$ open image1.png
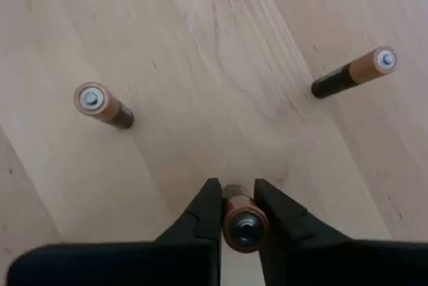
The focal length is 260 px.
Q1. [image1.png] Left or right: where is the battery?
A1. right

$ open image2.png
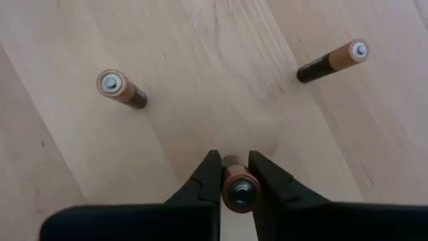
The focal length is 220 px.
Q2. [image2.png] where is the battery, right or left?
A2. right

